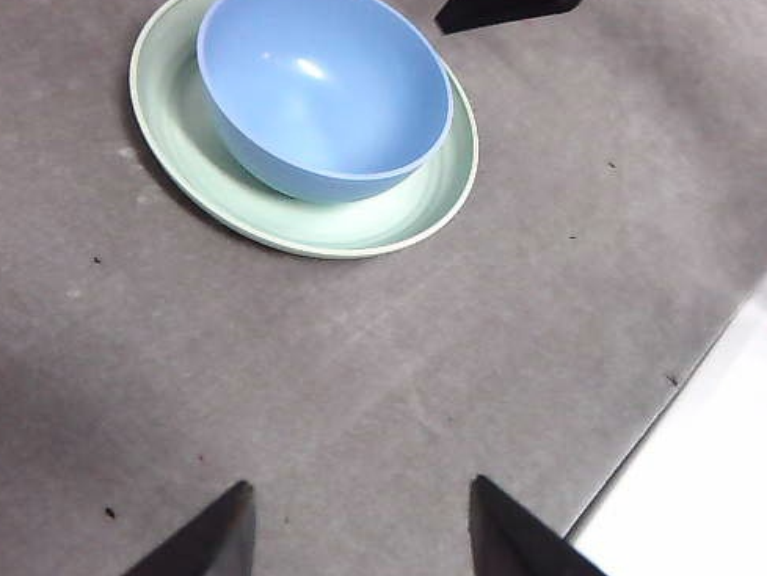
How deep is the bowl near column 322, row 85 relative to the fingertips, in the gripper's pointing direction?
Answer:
354 millimeters
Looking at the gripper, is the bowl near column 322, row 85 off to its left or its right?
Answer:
Left
